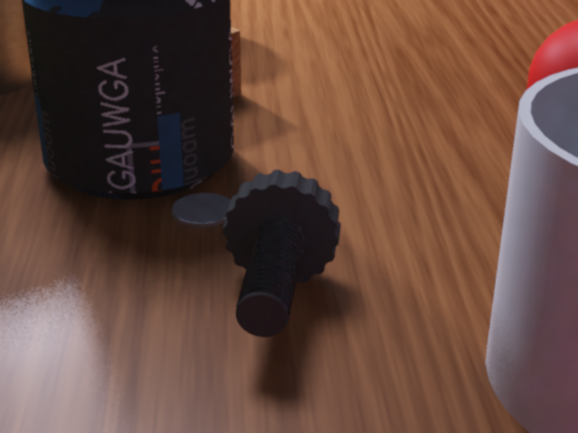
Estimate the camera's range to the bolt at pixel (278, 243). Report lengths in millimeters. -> roughly 297 mm
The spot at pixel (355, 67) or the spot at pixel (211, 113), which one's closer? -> the spot at pixel (211, 113)
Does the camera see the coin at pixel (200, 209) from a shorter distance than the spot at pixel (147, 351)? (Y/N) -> N
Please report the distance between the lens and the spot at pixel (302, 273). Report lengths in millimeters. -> roughly 321 mm
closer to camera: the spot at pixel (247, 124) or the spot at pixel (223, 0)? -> the spot at pixel (223, 0)
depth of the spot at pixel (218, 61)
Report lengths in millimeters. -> roughly 366 mm
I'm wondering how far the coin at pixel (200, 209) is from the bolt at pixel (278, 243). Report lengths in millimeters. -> roughly 77 mm
